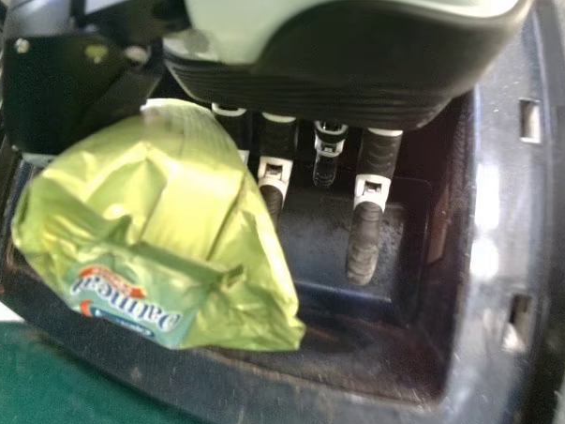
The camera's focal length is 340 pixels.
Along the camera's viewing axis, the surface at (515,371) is 4.3 in out.
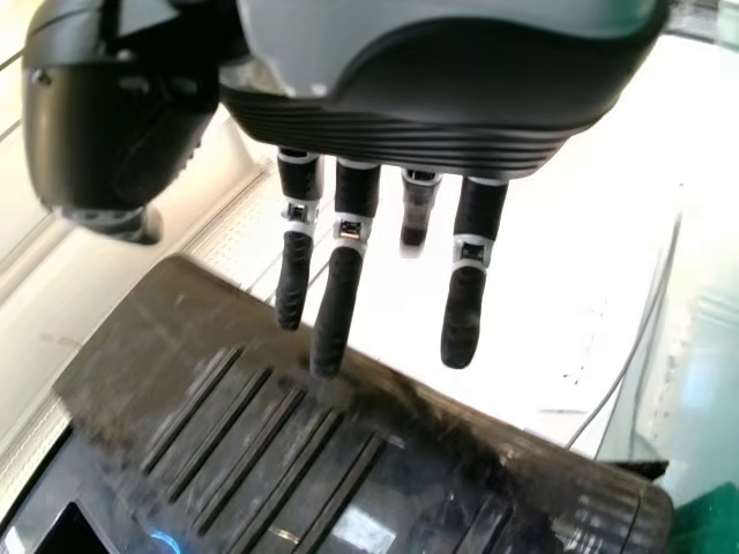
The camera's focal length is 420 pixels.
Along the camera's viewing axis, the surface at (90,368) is 8.4 in out.
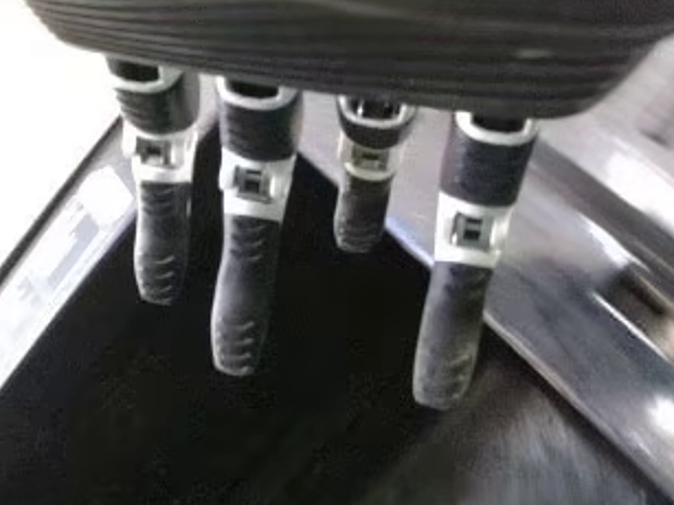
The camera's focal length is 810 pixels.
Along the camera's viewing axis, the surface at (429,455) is 19.2 in out.
